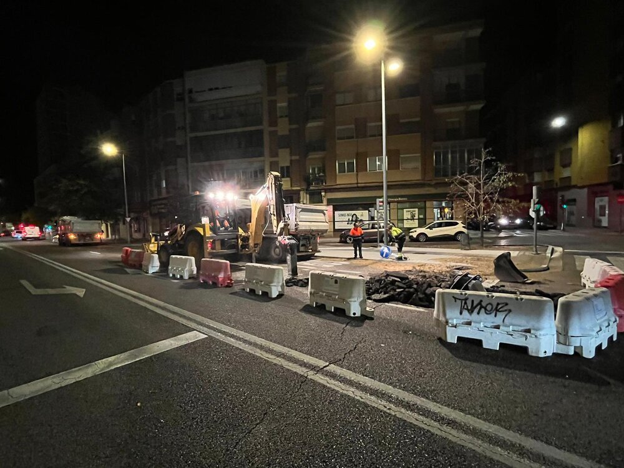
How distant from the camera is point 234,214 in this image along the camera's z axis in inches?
543

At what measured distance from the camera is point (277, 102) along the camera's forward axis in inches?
1368

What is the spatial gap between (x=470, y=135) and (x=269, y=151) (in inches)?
721

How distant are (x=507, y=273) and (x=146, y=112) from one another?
44261 millimetres

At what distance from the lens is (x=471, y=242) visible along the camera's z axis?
20453 millimetres

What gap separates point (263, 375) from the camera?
3.88 meters

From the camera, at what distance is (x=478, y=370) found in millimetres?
3910

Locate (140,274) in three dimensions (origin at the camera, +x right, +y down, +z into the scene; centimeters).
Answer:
(-586, 137, 1209)

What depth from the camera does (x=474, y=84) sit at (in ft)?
97.6

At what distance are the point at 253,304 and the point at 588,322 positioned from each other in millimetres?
5436

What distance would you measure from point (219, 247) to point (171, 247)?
2275 mm

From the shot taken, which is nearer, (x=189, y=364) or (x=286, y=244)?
(x=189, y=364)

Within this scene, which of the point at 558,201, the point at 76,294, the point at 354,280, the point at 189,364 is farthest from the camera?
the point at 558,201

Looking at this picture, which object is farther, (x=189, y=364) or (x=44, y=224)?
(x=44, y=224)

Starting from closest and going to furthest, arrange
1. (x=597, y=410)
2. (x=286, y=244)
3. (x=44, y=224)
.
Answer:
(x=597, y=410) < (x=286, y=244) < (x=44, y=224)

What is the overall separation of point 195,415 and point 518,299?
3.81 m

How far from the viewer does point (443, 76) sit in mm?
30266

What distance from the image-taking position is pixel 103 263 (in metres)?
15.7

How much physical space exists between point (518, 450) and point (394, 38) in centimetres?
3401

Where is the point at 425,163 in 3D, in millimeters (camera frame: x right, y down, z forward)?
(9584, -5941, 30016)

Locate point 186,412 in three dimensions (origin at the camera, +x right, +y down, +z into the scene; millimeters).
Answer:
(-1124, 1601, 3188)

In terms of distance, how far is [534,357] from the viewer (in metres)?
4.17

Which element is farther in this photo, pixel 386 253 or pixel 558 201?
pixel 558 201
